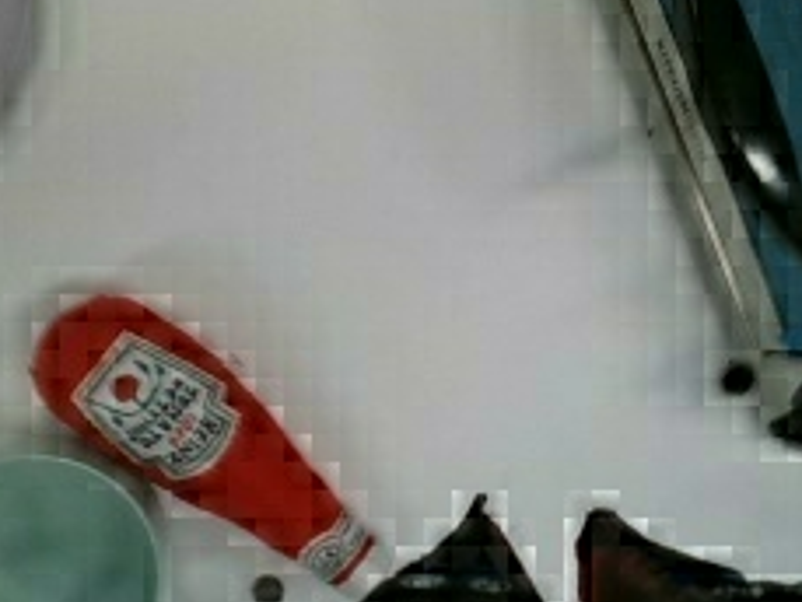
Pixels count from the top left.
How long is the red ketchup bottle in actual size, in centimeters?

About 16.6cm.

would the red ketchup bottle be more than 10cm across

No

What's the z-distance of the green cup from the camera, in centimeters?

That's 46.2cm.

